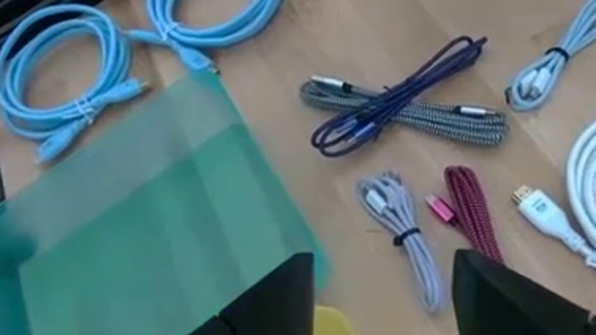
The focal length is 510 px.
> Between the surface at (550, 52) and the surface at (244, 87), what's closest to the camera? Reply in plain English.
It's the surface at (550, 52).
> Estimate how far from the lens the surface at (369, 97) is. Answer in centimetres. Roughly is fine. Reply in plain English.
It's about 40 cm away.
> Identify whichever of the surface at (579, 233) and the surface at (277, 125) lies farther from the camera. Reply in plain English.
The more distant is the surface at (277, 125).
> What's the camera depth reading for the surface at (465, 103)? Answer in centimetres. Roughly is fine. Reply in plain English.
Roughly 38 cm from the viewpoint.
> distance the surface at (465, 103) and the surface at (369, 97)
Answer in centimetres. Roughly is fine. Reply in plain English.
Best guess: 7 cm.
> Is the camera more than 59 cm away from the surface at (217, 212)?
nope
